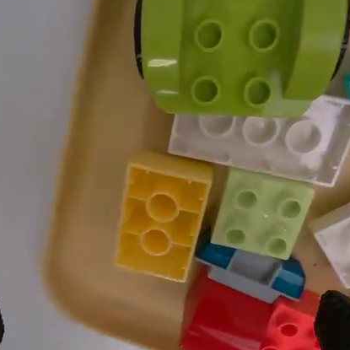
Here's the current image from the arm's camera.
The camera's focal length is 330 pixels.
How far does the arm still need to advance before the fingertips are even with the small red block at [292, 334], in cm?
3.9
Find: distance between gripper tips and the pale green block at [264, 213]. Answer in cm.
6.5
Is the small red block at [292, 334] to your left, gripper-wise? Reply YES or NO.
NO
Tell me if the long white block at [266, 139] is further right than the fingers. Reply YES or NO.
YES
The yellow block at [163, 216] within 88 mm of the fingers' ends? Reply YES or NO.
YES
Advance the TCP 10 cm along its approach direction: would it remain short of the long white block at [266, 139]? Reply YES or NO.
NO
